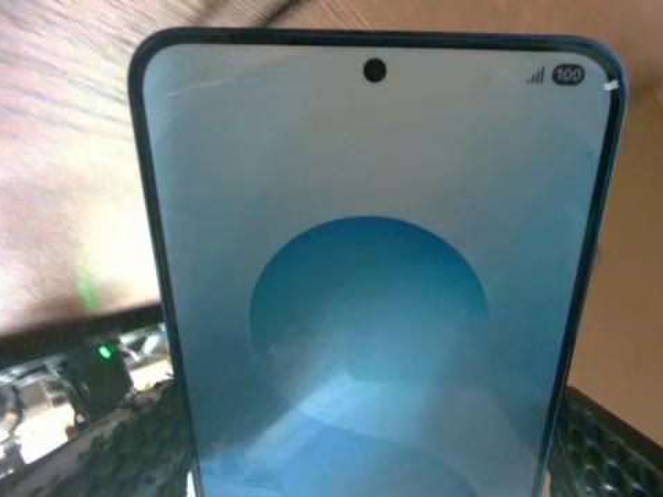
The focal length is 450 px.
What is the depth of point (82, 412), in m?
0.472
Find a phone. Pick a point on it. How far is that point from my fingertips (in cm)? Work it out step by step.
Where the fingertips would meet: at (373, 408), depth ≈ 9.5 cm
Phone: at (375, 164), depth ≈ 7.1 cm
Forward = object depth - fingertip depth = 7.1 - 9.5 = -2.4 cm
Right of the fingertips ≈ 0.0 cm
Down from the fingertips ≈ -4.7 cm
Distance = sqrt(forward^2 + right^2 + down^2) = sqrt((-2.4)^2 + 0.0^2 + (-4.7)^2) = 5.3 cm
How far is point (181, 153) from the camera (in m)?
0.070
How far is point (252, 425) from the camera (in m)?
0.088
